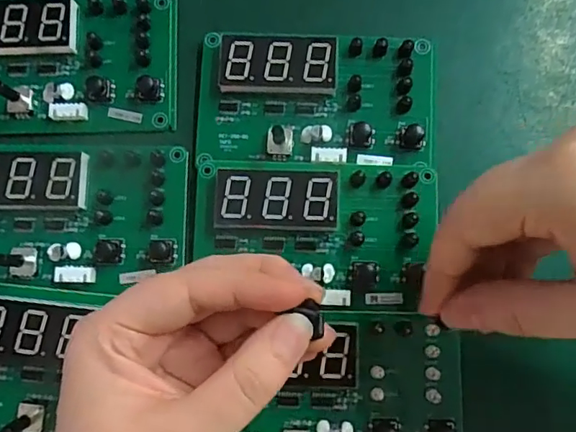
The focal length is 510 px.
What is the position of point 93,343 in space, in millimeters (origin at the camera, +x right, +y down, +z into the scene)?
(-67, 44, 177)

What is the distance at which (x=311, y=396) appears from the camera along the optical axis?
23.8 centimetres

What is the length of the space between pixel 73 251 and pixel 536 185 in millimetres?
211

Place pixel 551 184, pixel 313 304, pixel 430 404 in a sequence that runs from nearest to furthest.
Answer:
pixel 551 184
pixel 313 304
pixel 430 404

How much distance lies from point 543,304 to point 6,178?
24.6 centimetres

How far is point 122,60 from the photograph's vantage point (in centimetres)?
27.5

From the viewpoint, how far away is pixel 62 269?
0.251 m

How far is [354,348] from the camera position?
0.233 meters

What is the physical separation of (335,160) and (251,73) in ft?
0.204

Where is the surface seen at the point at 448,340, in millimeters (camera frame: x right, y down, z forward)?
(76, 59, 238)

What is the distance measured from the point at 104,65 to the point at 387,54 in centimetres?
15.2

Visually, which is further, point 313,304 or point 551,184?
point 313,304

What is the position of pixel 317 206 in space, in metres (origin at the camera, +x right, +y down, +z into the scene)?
(0.014, -0.005, 0.246)

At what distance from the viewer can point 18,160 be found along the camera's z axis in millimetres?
254

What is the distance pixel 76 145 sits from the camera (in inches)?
10.24

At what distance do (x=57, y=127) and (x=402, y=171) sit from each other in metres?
0.183

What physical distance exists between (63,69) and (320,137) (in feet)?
0.470

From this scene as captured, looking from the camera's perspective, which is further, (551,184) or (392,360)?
(392,360)

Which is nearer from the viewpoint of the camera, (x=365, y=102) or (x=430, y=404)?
(x=430, y=404)

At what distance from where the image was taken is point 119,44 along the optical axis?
275 millimetres

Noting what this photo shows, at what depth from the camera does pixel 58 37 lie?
0.877 ft

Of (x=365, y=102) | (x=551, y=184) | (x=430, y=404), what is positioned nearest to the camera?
(x=551, y=184)

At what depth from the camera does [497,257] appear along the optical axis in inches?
8.30
